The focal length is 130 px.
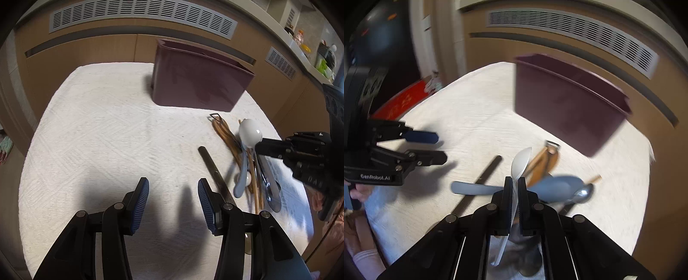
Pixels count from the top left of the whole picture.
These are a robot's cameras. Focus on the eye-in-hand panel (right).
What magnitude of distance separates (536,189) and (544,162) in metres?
0.05

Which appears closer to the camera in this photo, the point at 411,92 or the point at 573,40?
the point at 573,40

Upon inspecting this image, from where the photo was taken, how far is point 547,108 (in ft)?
0.63

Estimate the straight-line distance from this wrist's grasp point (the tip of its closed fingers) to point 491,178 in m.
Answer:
0.05

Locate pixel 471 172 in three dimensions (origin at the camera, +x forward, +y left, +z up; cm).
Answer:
(17.5, 6.1, -3.7)

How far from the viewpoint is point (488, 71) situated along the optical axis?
362 millimetres

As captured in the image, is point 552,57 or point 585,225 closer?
point 585,225

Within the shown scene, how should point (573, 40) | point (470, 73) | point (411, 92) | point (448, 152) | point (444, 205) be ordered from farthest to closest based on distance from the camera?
point (411, 92), point (470, 73), point (573, 40), point (448, 152), point (444, 205)

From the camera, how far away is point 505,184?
0.11m

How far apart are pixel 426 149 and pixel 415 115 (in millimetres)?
126

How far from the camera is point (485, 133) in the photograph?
0.22m

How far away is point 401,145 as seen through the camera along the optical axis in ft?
0.63

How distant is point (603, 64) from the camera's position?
242mm

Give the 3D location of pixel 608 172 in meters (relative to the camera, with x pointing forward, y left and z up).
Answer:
(0.182, -0.160, -0.044)

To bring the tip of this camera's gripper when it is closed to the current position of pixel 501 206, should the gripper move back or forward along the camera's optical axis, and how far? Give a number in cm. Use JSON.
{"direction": "back", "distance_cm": 4.8}

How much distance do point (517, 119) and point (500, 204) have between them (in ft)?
0.59

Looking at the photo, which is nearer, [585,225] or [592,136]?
[585,225]

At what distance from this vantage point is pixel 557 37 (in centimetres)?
26.8

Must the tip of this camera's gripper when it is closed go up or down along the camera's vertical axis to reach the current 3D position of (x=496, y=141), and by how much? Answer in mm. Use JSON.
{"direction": "up", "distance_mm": 43}

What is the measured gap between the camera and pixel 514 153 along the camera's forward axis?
0.648 feet

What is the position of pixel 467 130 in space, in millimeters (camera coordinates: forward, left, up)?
(219, 82, 27)

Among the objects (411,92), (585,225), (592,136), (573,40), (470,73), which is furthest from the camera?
(411,92)

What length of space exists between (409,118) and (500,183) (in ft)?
0.89

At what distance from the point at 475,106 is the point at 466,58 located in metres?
0.54

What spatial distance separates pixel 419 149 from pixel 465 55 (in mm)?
641

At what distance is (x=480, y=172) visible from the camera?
17.6 centimetres

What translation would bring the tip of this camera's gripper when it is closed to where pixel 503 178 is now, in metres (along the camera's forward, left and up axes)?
(0.044, 0.017, -0.007)
